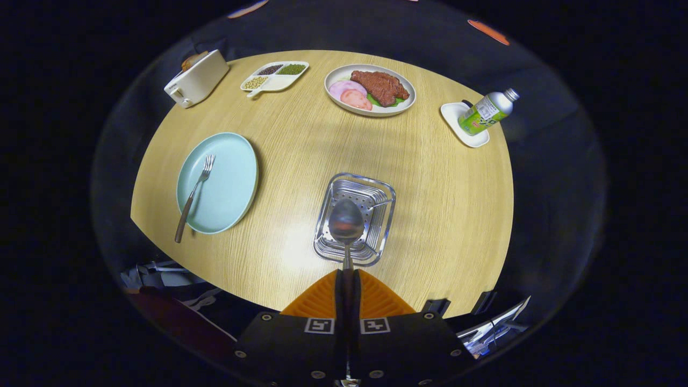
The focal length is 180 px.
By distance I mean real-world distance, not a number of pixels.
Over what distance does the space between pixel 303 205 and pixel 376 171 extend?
13.4 cm

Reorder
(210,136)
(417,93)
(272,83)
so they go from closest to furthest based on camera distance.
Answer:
(210,136), (272,83), (417,93)

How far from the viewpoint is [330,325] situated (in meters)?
0.061

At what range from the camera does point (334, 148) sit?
0.289 metres

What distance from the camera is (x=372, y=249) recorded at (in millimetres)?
260

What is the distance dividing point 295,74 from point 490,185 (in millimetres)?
539

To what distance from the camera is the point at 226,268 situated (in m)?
0.241

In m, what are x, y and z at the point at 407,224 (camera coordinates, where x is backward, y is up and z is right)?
(-0.276, -0.045, 0.096)

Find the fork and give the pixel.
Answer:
(194, 193)

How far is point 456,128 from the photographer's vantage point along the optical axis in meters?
0.307

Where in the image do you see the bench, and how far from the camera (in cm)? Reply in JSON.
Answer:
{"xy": [301, 145], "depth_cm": 28.6}

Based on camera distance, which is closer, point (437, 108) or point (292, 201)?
point (292, 201)

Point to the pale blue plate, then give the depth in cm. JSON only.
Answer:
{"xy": [228, 183], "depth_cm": 25.9}

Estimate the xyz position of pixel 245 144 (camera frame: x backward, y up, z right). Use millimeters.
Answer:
(-258, 114, -182)

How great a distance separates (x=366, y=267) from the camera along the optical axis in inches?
10.26

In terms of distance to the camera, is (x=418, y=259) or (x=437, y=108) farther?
(x=437, y=108)

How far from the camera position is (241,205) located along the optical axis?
0.252m

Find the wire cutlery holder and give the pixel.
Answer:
[387,194]

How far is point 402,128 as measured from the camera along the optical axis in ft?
0.999

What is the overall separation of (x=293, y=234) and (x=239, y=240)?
0.100 meters

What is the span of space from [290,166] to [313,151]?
0.161 ft

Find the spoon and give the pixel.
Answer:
(346, 223)
